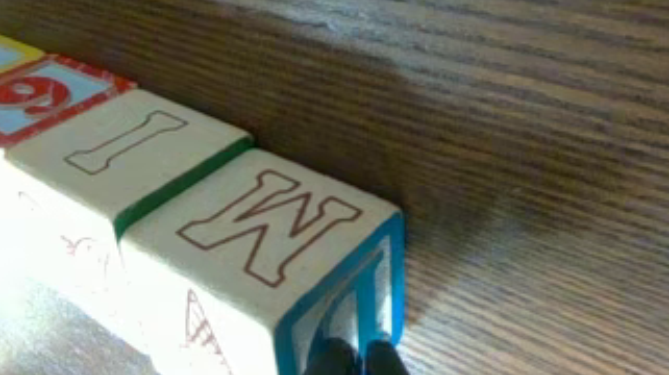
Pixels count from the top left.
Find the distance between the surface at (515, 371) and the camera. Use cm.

Roughly 10.6 cm

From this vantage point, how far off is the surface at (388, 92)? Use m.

Roughly 0.094 m

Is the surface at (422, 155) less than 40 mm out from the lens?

No

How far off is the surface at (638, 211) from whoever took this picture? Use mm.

Roughly 79 mm

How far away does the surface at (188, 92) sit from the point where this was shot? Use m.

Roughly 0.123 m

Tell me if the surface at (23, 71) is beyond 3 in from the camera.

Yes

